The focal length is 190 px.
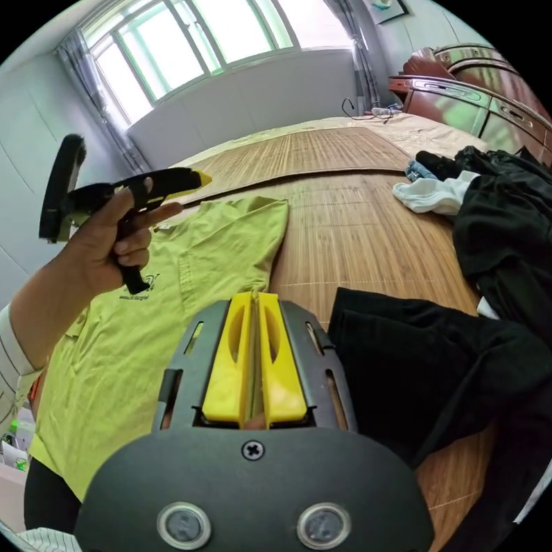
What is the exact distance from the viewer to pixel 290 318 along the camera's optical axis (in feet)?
0.313

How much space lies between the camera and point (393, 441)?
0.315ft

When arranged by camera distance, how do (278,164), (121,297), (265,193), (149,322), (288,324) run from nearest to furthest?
(288,324) < (149,322) < (121,297) < (265,193) < (278,164)

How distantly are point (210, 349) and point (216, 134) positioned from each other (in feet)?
6.456

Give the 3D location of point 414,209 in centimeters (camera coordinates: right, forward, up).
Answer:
(22.2, 26.2, 11.2)

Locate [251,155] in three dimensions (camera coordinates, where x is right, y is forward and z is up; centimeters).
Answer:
(-8.0, 63.5, 44.0)

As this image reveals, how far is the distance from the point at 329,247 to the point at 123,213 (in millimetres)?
235

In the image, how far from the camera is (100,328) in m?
0.256

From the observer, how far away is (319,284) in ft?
0.712

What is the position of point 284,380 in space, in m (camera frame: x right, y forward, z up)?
(0.004, 0.065, -0.038)

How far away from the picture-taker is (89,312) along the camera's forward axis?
301mm

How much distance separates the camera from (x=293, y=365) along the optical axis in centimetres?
7.1

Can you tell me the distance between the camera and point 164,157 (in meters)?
1.611

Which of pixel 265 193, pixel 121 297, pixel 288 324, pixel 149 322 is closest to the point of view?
pixel 288 324

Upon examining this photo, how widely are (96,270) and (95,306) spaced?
299 millimetres

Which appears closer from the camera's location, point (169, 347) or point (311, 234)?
point (169, 347)

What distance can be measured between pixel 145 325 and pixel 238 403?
0.258 meters

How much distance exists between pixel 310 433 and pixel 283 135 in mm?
1007

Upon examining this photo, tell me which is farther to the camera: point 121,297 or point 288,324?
point 121,297

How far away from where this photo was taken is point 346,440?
1.60 inches

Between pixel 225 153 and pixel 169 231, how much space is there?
0.627 metres

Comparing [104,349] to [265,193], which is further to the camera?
[265,193]

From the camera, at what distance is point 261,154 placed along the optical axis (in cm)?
61.0
